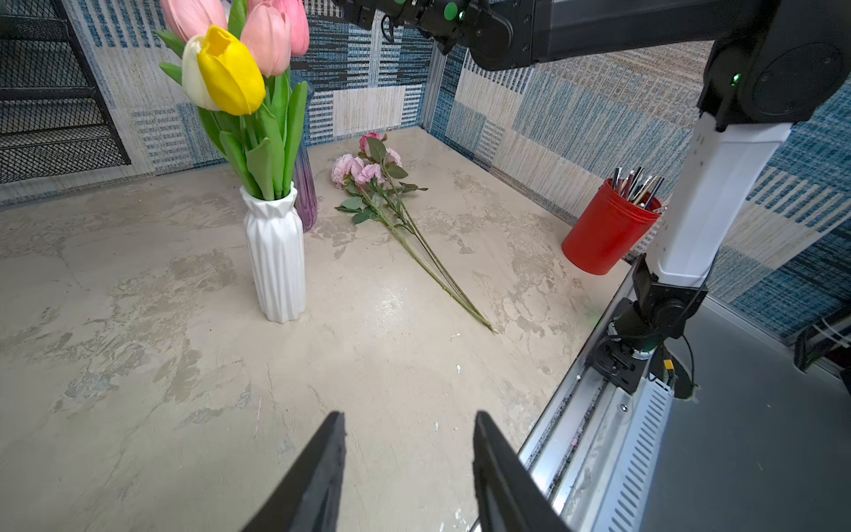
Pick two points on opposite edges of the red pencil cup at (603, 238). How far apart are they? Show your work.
Real size: about 15.0 cm
Edges: (583, 270), (629, 202)
Apparent size = sqrt((629 - 583)^2 + (270 - 202)^2) = 82 px
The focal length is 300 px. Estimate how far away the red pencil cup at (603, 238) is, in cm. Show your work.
Depth = focal length * real size / apparent size = 300 * 15.0 / 82 = 54.9 cm
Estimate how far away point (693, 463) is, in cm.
38.6
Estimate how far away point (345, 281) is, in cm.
47.6
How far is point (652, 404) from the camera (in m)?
0.433
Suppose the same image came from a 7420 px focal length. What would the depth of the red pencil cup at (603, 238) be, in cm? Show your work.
Depth = focal length * real size / apparent size = 7420 * 15.0 / 82 = 1357.3 cm
